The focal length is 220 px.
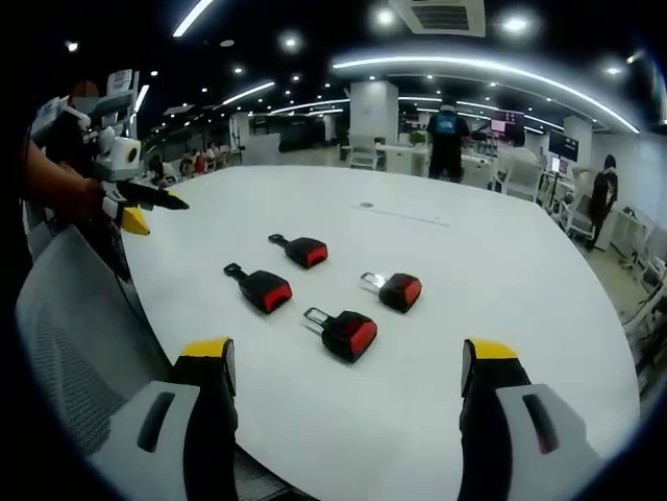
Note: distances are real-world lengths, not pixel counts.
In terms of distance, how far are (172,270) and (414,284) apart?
456 millimetres

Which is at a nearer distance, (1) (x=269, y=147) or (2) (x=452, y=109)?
(1) (x=269, y=147)

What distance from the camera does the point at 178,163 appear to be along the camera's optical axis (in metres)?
4.03

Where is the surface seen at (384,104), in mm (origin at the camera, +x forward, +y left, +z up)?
(4208, -1022, 3297)

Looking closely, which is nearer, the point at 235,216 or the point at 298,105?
the point at 235,216

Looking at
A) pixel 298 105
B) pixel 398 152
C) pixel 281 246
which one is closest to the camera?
pixel 281 246

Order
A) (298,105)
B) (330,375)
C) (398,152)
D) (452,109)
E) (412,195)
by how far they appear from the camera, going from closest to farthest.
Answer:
1. (330,375)
2. (412,195)
3. (452,109)
4. (398,152)
5. (298,105)

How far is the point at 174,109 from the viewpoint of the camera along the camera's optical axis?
12.559ft

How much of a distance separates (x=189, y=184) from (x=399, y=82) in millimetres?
5269

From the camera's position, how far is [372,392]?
0.594ft

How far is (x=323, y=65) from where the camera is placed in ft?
12.42

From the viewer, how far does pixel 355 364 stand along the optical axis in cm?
21.2

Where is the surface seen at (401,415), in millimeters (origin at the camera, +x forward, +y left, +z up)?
(155, -58, -154)

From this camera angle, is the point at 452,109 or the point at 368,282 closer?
the point at 368,282

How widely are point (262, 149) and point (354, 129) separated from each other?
3.86 m

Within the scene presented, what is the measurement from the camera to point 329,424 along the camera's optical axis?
5.98 inches

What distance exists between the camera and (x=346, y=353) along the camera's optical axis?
213 mm

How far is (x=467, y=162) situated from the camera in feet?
8.40

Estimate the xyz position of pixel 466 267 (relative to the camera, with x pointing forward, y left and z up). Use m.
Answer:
(0.369, -0.241, -0.035)

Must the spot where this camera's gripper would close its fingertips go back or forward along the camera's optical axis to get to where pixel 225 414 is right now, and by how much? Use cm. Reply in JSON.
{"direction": "back", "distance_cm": 8.3}

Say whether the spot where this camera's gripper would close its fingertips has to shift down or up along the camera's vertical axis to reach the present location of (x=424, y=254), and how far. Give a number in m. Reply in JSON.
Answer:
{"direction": "up", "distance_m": 0.052}

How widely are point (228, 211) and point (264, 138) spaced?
127.2cm

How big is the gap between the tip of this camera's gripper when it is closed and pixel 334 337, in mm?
98

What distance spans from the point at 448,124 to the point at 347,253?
255.7 cm

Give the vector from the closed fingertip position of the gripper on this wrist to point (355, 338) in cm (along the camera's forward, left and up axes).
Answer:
(9.0, -1.3, -3.1)

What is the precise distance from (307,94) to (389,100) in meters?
2.40

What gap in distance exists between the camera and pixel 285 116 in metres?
5.54
